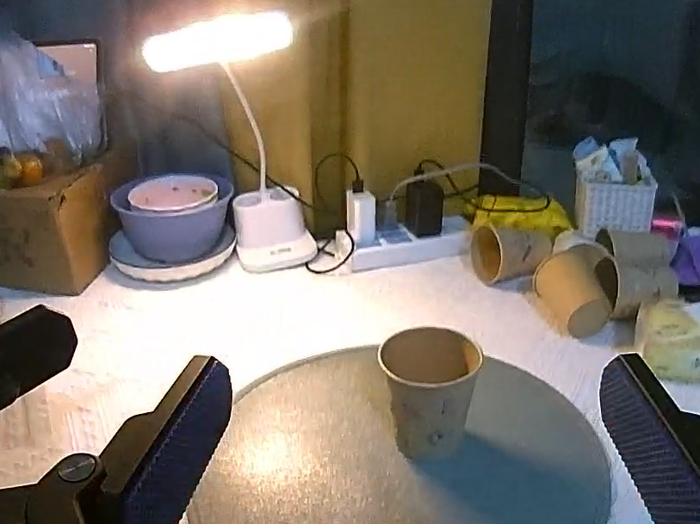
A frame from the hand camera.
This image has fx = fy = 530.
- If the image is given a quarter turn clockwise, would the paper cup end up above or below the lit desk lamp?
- Below
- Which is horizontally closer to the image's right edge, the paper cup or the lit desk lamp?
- The paper cup
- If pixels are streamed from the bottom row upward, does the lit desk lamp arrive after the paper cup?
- Yes
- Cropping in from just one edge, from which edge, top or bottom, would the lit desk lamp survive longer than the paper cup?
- Bottom
